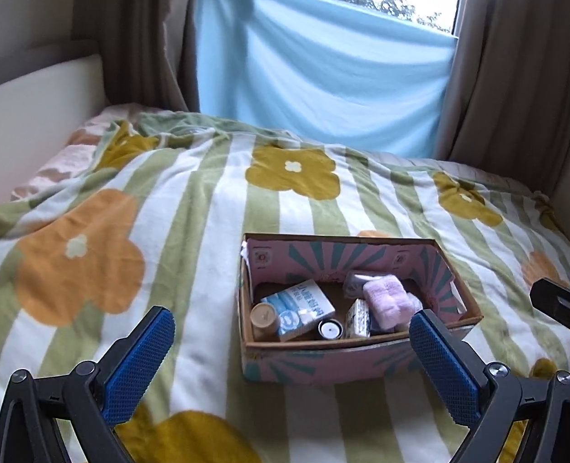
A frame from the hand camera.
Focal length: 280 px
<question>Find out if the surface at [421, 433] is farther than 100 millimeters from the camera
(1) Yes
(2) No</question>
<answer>1</answer>
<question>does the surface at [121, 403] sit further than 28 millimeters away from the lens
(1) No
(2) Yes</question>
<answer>2</answer>
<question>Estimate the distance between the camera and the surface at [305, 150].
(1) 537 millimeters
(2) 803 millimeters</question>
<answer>2</answer>
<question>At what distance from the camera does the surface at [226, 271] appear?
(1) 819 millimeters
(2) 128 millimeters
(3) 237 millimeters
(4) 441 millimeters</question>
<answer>4</answer>
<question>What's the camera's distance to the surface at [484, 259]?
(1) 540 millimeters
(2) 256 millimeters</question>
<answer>1</answer>
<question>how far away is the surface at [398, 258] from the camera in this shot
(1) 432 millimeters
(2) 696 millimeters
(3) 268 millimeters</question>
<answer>1</answer>
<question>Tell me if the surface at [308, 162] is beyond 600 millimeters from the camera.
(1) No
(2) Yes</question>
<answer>2</answer>
